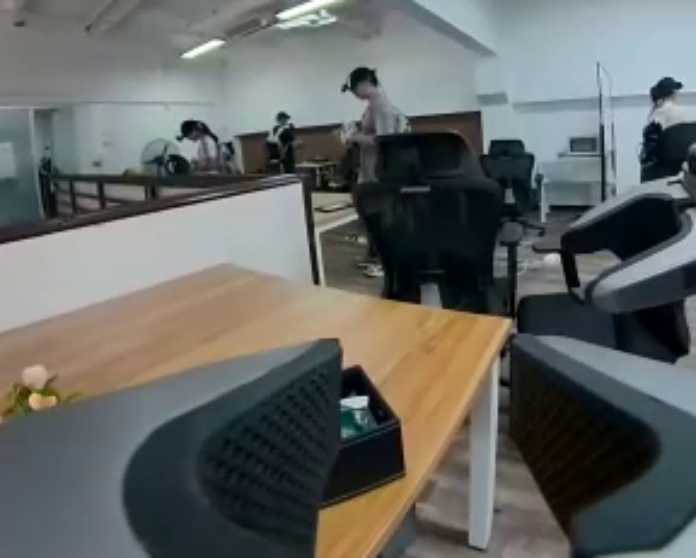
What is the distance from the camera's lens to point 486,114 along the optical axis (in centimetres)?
407.0

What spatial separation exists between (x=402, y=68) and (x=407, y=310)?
4.79 metres

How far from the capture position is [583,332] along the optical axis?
1.11m

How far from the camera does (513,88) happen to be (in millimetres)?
3722

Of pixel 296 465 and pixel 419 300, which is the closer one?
pixel 296 465

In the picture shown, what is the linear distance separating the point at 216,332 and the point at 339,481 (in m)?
0.53

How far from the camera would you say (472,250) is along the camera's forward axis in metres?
1.19

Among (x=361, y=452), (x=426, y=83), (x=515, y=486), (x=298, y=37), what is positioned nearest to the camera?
(x=361, y=452)

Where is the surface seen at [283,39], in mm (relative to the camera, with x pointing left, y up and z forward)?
(1248, 3885, 5272)

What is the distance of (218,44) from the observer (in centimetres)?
506.0

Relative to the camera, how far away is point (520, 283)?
2651 millimetres

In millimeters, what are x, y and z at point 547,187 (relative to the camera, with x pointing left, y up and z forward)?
(-2416, 1017, 3913)

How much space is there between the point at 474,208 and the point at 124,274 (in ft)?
3.62

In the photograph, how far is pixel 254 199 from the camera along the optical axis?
4.648ft

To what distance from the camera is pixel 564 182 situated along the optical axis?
3.75 m

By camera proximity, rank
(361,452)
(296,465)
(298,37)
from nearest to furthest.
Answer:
1. (296,465)
2. (361,452)
3. (298,37)

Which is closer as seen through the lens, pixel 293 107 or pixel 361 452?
pixel 361 452

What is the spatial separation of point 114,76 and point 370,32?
4156mm

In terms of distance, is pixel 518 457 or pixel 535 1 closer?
pixel 518 457

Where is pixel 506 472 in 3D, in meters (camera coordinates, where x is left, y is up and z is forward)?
(-0.525, -0.728, 1.251)

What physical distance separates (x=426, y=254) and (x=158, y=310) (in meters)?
0.84

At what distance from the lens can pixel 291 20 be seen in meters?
4.22

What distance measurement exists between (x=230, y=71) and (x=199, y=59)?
29.71 inches
